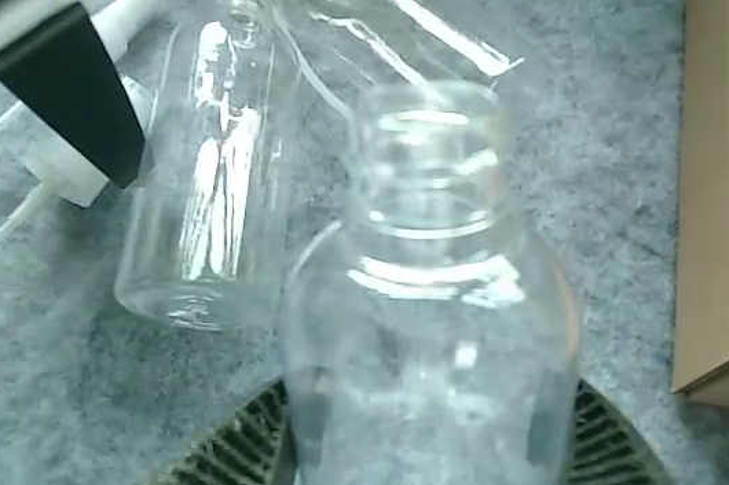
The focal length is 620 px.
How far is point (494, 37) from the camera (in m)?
0.222
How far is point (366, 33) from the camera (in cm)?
22.4
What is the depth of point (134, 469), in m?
0.168
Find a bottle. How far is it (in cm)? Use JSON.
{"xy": [200, 265], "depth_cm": 15.8}
